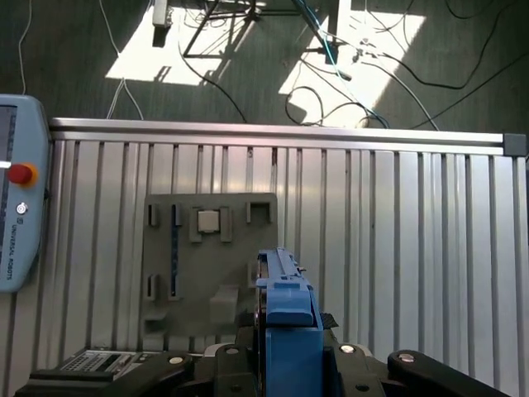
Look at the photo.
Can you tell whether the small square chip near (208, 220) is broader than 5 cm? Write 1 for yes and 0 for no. 0
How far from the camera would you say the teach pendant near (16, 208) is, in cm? 47.9 cm
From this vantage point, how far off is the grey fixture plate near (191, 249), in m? 0.507 m
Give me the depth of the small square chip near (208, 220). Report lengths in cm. 50.3 cm
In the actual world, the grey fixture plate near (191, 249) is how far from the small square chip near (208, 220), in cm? 5.3 cm
